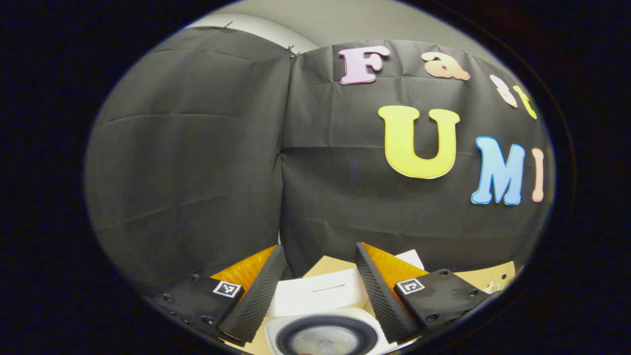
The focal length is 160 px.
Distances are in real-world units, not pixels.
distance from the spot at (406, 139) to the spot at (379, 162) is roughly 16.0cm
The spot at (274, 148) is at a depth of 86.5cm.
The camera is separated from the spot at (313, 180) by 78.3cm.
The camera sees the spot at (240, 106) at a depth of 63.5cm.
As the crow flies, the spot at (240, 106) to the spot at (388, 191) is 80.9cm.
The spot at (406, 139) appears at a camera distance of 52.4cm.
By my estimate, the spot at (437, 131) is 45.7cm from the camera.
